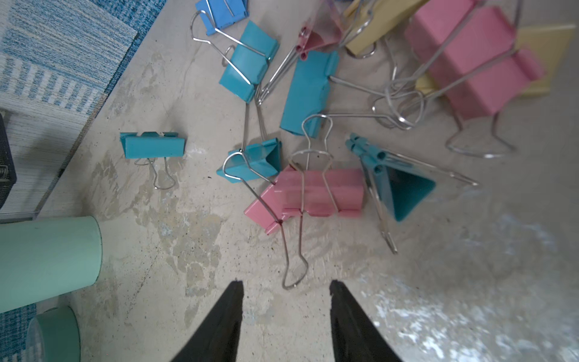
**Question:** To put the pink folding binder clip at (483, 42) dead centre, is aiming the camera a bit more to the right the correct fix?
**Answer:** yes

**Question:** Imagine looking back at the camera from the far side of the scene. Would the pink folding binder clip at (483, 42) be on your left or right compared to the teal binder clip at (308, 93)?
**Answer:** left

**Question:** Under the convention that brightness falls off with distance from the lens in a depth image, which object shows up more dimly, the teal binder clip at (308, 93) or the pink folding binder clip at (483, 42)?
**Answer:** the teal binder clip

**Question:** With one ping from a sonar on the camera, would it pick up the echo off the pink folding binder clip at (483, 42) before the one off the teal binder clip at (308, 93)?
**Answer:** yes

